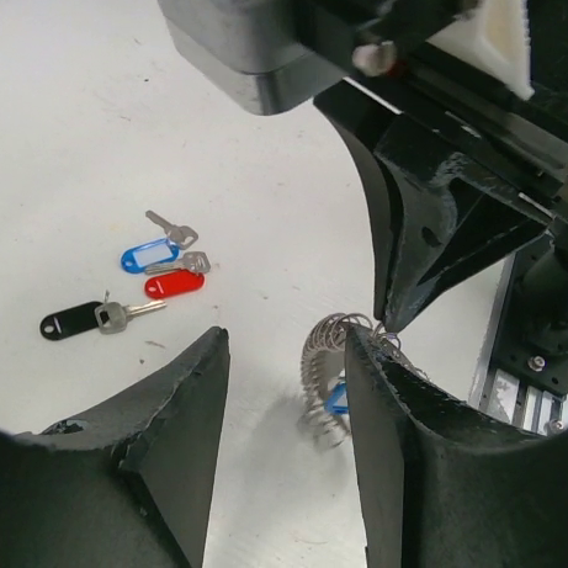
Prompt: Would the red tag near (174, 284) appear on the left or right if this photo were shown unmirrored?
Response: left

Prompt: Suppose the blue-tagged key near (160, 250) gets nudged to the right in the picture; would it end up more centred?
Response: yes

